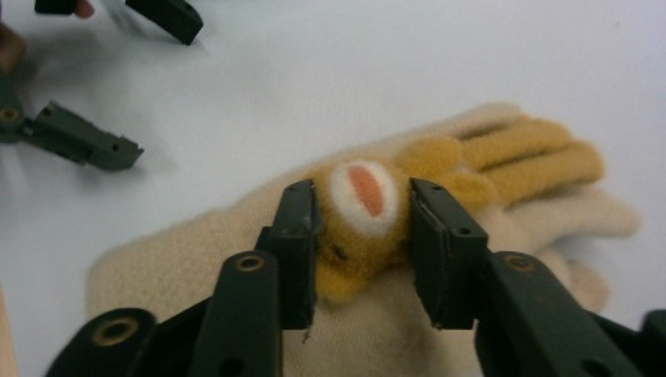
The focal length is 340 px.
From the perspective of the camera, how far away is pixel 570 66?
0.210 m

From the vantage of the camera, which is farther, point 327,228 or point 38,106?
point 38,106

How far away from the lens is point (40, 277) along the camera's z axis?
147mm

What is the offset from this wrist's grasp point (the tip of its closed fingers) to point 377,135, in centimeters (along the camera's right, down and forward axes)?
(1.5, -3.5, 7.1)

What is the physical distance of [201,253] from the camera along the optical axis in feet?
0.370

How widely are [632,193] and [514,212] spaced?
0.085 meters

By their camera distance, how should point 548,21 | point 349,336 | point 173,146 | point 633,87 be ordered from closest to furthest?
point 349,336 < point 173,146 < point 633,87 < point 548,21

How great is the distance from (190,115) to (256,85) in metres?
0.041

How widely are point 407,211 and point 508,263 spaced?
1.43 inches

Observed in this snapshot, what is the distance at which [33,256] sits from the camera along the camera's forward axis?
0.495 ft

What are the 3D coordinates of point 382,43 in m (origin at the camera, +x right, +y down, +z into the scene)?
(0.032, -0.093, 0.218)

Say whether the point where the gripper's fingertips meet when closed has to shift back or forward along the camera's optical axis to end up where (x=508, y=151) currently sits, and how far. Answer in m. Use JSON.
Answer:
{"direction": "forward", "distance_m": 0.033}

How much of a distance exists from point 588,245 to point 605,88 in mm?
110

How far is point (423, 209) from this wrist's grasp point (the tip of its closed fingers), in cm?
2.7

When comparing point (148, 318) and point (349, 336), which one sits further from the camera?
point (349, 336)

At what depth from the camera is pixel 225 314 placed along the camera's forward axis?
5.5 centimetres

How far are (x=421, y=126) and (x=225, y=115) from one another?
0.108 m

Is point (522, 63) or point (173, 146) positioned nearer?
point (173, 146)

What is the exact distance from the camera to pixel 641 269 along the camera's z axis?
0.149 meters

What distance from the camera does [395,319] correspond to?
0.340 ft

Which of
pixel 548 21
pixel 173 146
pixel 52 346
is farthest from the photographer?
pixel 548 21

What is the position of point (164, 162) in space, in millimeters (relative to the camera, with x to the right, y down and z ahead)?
(-86, -13, 175)

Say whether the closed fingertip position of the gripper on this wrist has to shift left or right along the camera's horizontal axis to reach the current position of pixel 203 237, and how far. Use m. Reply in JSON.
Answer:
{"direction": "left", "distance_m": 0.054}

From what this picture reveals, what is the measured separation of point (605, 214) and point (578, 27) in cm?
15.5

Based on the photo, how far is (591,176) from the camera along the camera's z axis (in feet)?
0.484

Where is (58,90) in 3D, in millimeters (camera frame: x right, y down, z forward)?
(-159, -57, 196)

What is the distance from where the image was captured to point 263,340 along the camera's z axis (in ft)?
0.163
